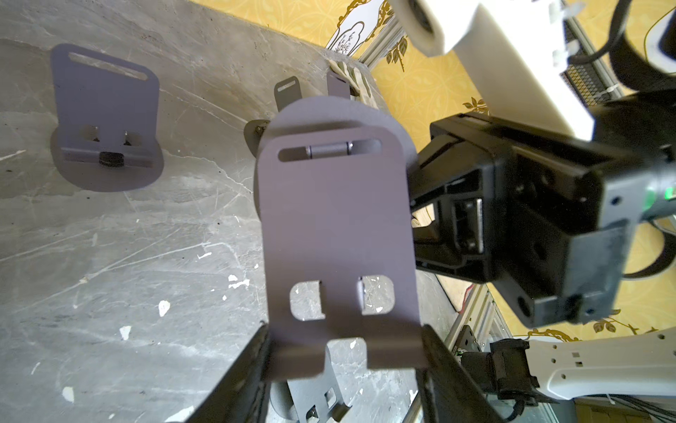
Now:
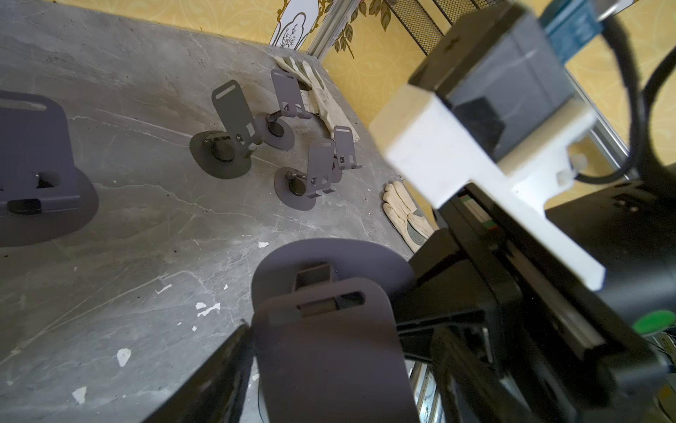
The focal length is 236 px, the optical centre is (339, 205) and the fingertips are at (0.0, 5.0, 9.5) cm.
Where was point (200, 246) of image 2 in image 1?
[239, 223]
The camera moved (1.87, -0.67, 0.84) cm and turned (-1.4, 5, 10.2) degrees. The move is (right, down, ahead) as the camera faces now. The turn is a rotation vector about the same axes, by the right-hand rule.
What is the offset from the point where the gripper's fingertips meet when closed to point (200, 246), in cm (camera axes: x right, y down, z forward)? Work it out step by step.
Same point in image 1: (239, 223)
Lens distortion: small
With the camera's turn undone = (239, 223) rotated by (1.4, -5, -10.2) degrees = (219, 238)
Parallax in x = 219 − 200 = 19 px
Pixels from centre = 219 − 339 = -120 px
Depth = (focal length × move right − pixels from centre × move ahead) / parallax = (236 × 1.87 − (-120) × 0.84) / 19 = (441.32 − (-100.8)) / 19 = 542.12 / 19 = 28.5 cm
Right of the camera ≈ -16.8 cm
Down from the camera ≈ 4.6 cm
Offset = (right, down, depth) − fingertips = (-16.8, 4.6, 28.5) − (0.0, 5.0, 9.5) = (-16.8, -0.4, 19.0) cm
Between the fingers? no
